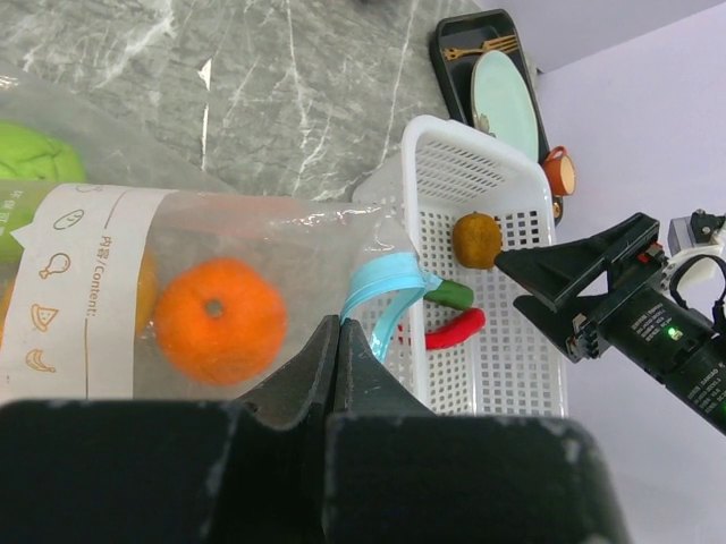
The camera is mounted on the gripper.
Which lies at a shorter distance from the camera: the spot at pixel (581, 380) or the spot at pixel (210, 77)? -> The spot at pixel (210, 77) is the nearer one.
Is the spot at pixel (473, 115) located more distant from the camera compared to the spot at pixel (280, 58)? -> yes
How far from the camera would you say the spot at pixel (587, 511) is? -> 2.9 cm from the camera.
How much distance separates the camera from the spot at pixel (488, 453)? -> Roughly 3.1 cm.
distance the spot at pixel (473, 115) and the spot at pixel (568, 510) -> I'd say 60.3 cm.
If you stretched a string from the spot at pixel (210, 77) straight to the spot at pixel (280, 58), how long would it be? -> My estimate is 7.7 cm.
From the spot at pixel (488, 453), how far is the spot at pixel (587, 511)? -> Approximately 0.7 cm.
